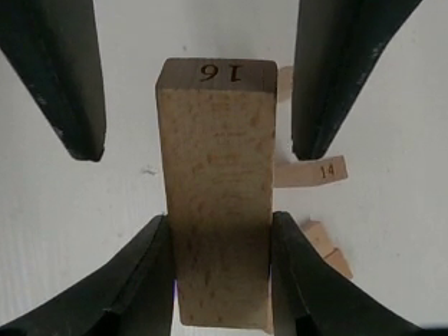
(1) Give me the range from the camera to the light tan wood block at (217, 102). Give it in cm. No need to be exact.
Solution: 12 cm
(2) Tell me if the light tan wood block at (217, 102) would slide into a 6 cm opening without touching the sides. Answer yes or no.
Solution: Yes
